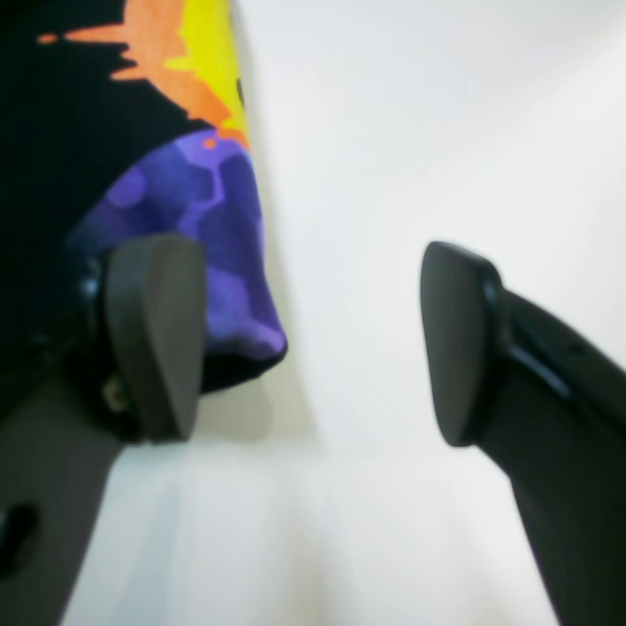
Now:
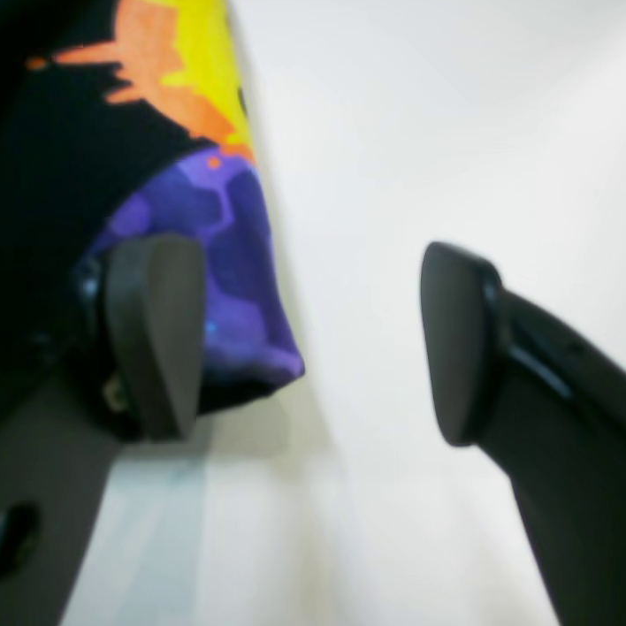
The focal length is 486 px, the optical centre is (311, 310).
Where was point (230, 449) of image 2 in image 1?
[212, 431]
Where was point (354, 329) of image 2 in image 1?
[341, 314]
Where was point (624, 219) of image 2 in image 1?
[608, 211]
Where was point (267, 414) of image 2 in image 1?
[251, 395]
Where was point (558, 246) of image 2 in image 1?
[543, 236]
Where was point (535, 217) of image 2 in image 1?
[521, 206]
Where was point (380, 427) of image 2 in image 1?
[365, 413]
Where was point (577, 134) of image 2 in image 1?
[564, 126]
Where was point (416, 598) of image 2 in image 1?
[399, 583]
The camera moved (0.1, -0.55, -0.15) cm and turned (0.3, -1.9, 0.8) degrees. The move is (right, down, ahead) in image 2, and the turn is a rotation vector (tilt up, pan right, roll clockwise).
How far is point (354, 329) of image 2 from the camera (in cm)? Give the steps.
Match in image 1: (341, 314)
Lens distortion: small
Without the rotation = (341, 314) rotated by (-0.3, 1.9, -0.8) degrees = (357, 316)
Disparity in y = 316 - 329 = -13 px
Pixels from centre = 316 - 310 = 6 px
Depth = (focal length * move down - pixels from centre * move ahead) / disparity = (486 * (-0.55) - 6 * (-0.15)) / (-13) = (-267.3 - (-0.9)) / (-13) = -266.4 / (-13) = 20.5 cm
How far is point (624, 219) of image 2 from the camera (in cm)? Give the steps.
Match in image 1: (608, 211)
Lens distortion: small
Without the rotation = (608, 211) rotated by (-0.3, 1.9, -0.8) degrees = (629, 207)
Disparity in y = 207 - 219 = -12 px
Pixels from centre = 207 - 310 = -103 px
Depth = (focal length * move down - pixels from centre * move ahead) / disparity = (486 * (-0.55) - (-103) * (-0.15)) / (-12) = (-267.3 - 15.45) / (-12) = -282.75 / (-12) = 23.6 cm
